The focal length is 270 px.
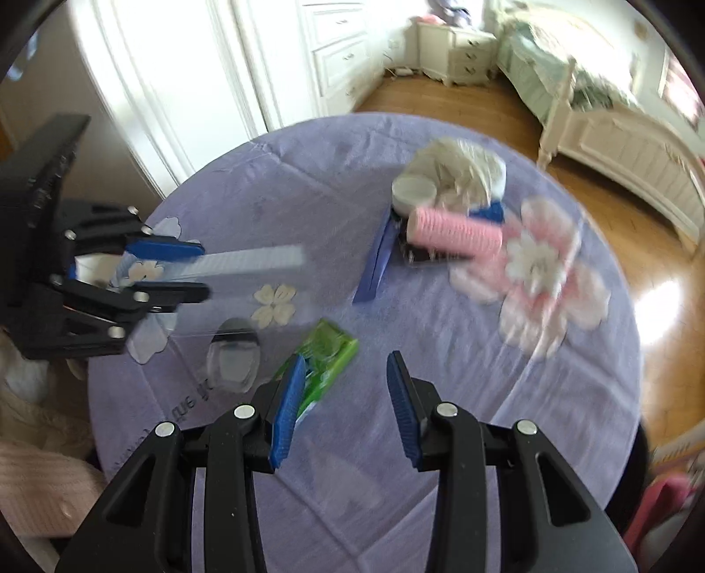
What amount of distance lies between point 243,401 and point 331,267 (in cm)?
11.3

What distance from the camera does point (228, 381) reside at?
167mm

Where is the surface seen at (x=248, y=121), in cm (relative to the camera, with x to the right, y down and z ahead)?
(-27.6, -49.3, 62.6)

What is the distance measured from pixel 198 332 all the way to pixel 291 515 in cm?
14.8

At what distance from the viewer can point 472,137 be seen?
0.859ft

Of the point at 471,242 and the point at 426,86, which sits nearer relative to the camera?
the point at 471,242

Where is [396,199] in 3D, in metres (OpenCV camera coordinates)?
(0.038, -0.071, 0.191)

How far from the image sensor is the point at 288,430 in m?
0.08

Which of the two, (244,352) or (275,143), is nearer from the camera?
(244,352)

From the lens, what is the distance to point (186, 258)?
173mm

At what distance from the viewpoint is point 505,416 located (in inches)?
5.25

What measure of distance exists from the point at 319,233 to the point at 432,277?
9.7 cm

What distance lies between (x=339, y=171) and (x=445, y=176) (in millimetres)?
110

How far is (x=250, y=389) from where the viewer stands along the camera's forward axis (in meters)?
0.16

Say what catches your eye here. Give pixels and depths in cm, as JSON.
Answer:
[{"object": "pale bar", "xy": [251, 260], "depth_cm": 19.2}, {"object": "gum pack", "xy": [328, 353], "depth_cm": 15.5}]

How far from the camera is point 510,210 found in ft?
0.68

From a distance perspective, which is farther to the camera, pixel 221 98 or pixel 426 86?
pixel 426 86

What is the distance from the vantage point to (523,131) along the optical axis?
49.35 inches
